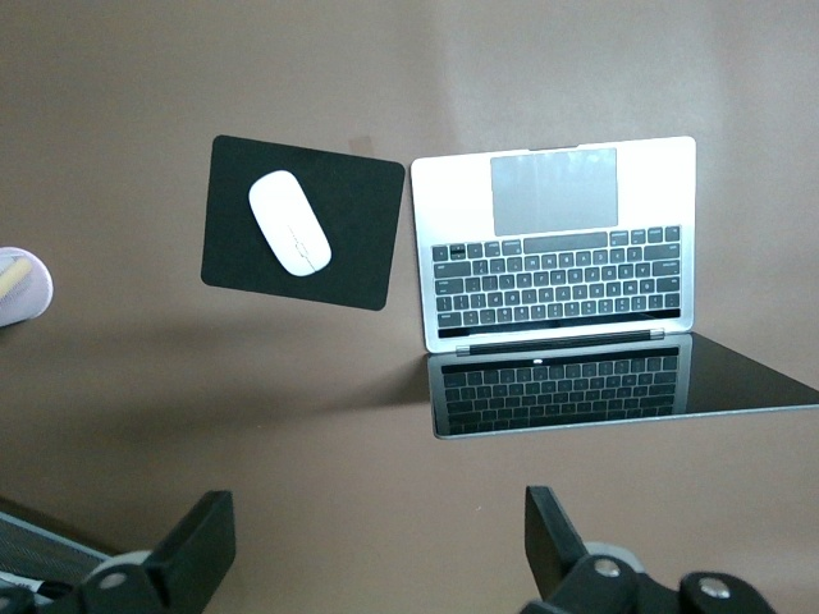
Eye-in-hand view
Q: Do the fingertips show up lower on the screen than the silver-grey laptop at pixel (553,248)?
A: yes
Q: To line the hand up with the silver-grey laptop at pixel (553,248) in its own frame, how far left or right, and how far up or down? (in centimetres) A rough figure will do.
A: 16 cm right, then 10 cm up
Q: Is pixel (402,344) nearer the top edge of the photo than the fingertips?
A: yes
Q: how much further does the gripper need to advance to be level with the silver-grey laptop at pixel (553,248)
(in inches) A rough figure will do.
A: 15 in
